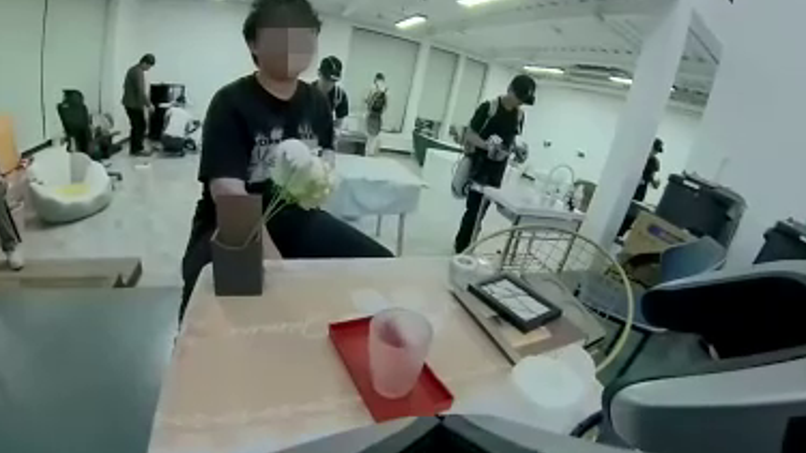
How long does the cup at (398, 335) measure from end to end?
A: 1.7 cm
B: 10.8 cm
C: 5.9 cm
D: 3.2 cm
B
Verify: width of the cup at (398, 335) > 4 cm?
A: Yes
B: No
A
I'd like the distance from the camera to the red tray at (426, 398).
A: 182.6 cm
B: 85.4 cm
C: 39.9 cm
C
